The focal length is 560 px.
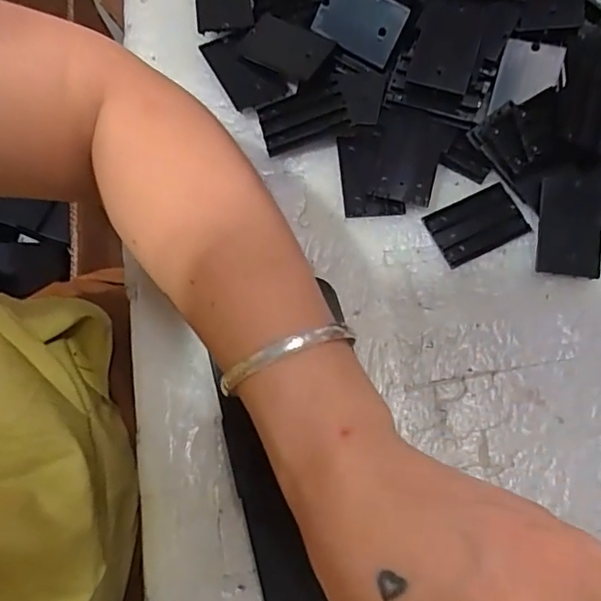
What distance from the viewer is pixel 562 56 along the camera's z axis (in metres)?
0.327

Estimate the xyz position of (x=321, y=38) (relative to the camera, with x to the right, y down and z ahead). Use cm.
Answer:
(1.4, -16.6, 35.6)

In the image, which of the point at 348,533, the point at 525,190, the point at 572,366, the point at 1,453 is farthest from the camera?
the point at 525,190

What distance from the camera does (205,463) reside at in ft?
0.945

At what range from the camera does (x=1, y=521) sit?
0.738 ft

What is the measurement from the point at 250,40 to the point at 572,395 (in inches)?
11.37

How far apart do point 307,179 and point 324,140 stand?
27mm

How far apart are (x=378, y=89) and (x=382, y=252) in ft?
0.340

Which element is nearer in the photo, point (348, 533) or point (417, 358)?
point (348, 533)

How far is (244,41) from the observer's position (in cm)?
36.5

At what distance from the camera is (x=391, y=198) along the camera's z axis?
1.070 feet

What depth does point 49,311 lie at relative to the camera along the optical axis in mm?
399

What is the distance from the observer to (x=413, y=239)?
0.324 metres

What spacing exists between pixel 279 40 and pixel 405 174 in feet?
0.406

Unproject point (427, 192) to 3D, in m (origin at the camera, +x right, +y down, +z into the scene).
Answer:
(0.076, -0.064, 0.327)

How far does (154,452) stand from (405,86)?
0.252 m

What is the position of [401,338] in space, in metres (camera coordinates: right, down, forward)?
(0.056, 0.021, 0.304)

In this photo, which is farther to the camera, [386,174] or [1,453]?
[386,174]

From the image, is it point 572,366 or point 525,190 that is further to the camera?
point 525,190

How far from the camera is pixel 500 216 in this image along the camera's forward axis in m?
0.323

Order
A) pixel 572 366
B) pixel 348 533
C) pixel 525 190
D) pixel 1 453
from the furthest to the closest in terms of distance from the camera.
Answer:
pixel 525 190
pixel 572 366
pixel 1 453
pixel 348 533

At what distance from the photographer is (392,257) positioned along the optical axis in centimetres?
32.2

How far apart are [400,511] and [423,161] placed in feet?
0.731
